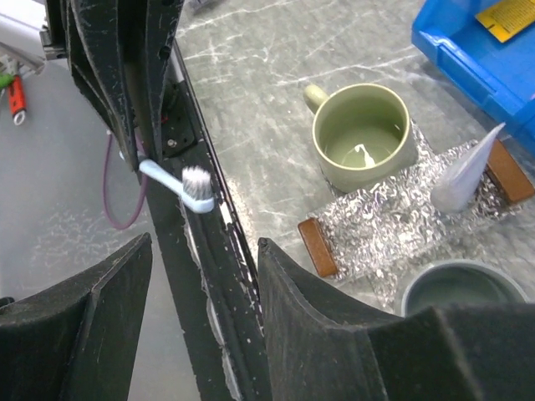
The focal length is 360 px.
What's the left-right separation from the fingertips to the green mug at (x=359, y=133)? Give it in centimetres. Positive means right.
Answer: 17.6
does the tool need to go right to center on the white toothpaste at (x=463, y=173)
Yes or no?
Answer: Yes
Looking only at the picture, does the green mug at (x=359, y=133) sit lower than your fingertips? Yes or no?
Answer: No
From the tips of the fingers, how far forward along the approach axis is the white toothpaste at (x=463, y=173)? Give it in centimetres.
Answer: 9.1
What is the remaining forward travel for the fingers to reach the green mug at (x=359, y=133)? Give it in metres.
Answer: 0.258
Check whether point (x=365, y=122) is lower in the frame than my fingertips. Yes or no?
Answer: No
